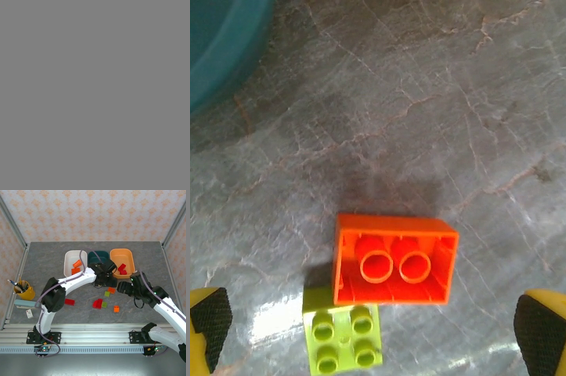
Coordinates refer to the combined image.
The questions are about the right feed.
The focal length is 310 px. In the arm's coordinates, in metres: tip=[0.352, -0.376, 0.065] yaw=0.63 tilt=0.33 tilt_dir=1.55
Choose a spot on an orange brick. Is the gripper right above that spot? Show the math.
Orange brick: pixel (396, 259)
Where the gripper would land: (357, 262)
Gap right in the picture: about 0.017 m
Gap up in the picture: about -0.001 m
Picture right, in the arm's axes = (cos(yaw), sin(yaw)) = (cos(0.63), sin(0.63)) = (0.808, 0.589)
Picture up, in the arm's axes = (-sin(yaw), cos(yaw)) = (-0.589, 0.808)
Move = gap right * picture right + gap up * picture up = 0.017 * (0.808, 0.589) + (-0.001) * (-0.589, 0.808) = (0.014, 0.009) m
Target = tip + move = (0.352, -0.376) + (0.014, 0.009) = (0.366, -0.367) m
Length of the move = sqrt(0.014^2 + 0.009^2) = 0.017 m
Lined up (within 0.02 m)? 0.017 < 0.02, so yes
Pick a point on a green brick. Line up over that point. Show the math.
Green brick: pixel (343, 339)
Where the gripper would land: (357, 262)
Gap right in the picture: about -0.007 m
Gap up in the picture: about -0.035 m
Picture right, in the arm's axes = (cos(yaw), sin(yaw)) = (cos(0.63), sin(0.63)) = (0.808, 0.589)
Picture up, in the arm's axes = (-sin(yaw), cos(yaw)) = (-0.589, 0.808)
Move = gap right * picture right + gap up * picture up = -0.007 * (0.808, 0.589) + (-0.035) * (-0.589, 0.808) = (0.015, -0.032) m
Target = tip + move = (0.352, -0.376) + (0.015, -0.032) = (0.367, -0.408) m
Length of the move = sqrt(0.015^2 + (-0.032)^2) = 0.035 m
Lined up to begin with (within 0.02 m)? 0.035 >= 0.02, so no
